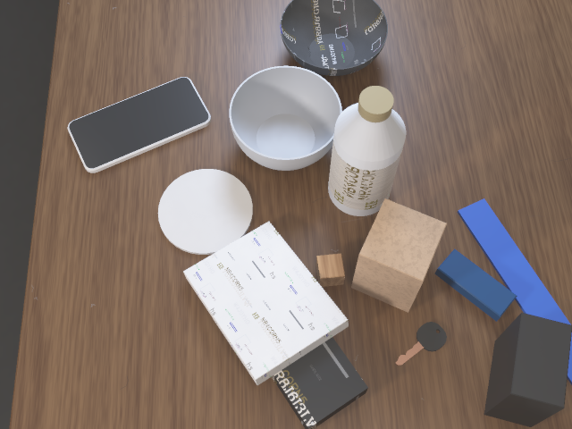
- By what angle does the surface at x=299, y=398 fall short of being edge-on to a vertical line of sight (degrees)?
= 90
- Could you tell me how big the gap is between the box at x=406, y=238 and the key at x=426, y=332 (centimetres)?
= 1.8
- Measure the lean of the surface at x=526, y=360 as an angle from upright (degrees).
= 90
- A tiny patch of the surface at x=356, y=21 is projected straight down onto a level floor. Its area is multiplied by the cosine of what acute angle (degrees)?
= 45
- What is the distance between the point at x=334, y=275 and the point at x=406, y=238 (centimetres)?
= 8.7
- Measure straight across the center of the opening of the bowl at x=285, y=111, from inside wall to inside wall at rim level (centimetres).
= 11.2
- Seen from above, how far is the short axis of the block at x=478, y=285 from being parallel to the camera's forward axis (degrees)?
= 42
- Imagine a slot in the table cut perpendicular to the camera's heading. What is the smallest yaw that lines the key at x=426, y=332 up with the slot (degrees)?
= 37
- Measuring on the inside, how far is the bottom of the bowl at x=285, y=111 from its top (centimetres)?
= 5.1
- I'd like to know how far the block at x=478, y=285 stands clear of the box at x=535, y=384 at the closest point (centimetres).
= 2.0
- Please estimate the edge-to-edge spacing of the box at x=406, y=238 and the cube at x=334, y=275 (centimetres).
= 0.8
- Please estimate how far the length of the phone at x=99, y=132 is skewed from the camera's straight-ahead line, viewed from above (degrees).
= 63
